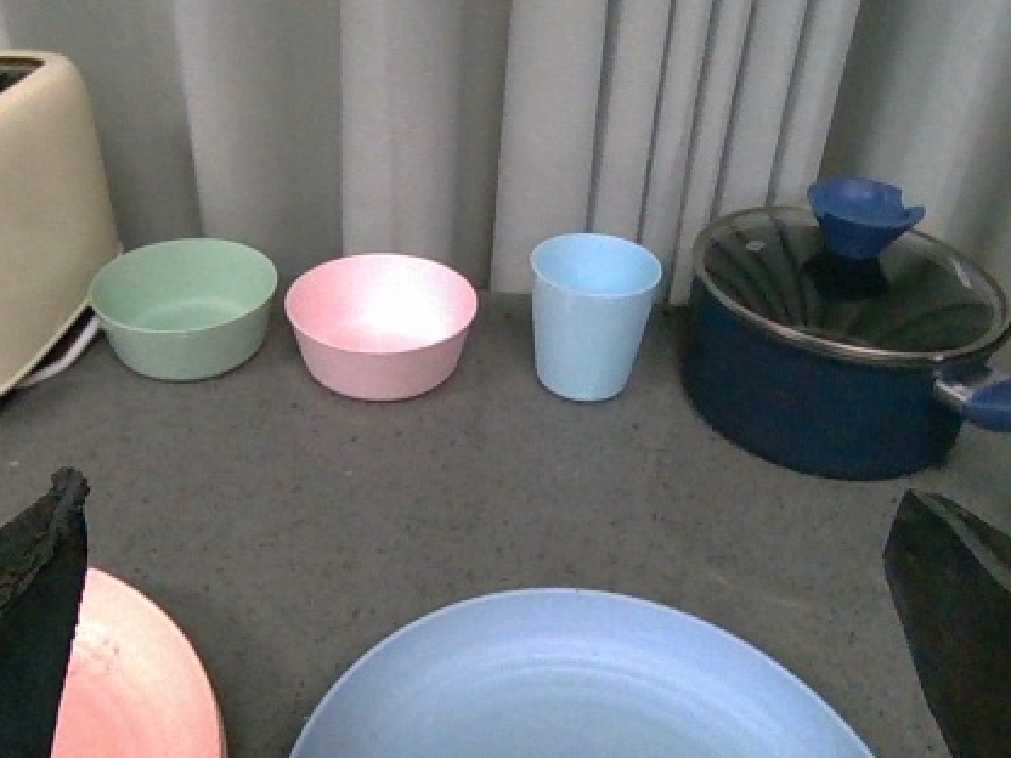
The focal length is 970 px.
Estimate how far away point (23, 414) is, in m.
0.57
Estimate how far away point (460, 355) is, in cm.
58.9
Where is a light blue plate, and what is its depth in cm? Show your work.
Location: (535, 727)
Opposite edges: (305, 731), (851, 731)
Size in the image = 851 − 305 = 546 px
Physical size ≈ 20.4 cm
Distance = focal length × physical size / size in the image = 970 × 20.4 / 546 = 36.2 cm
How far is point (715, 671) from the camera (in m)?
0.39
